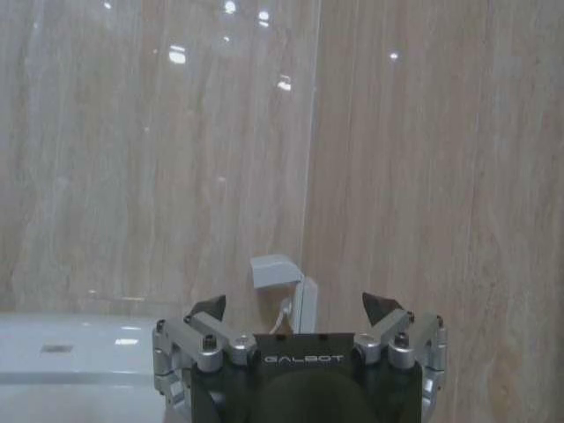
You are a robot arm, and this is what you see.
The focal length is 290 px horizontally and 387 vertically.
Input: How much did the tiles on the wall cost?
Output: I can't tell from the photo.
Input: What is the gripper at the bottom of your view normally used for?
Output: It is used for grasping and holding objects.
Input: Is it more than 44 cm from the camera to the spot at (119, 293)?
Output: Yes
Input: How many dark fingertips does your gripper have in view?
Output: There are two dark fingertips in view.
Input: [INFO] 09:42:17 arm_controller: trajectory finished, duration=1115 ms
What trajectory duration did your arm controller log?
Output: 1115 ms
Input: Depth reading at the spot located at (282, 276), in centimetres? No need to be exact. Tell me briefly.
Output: Its depth is about 62 cm.
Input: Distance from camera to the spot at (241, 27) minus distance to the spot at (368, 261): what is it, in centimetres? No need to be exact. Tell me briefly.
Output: 31 cm farther.
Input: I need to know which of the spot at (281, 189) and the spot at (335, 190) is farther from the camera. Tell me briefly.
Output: It would be the spot at (281, 189).
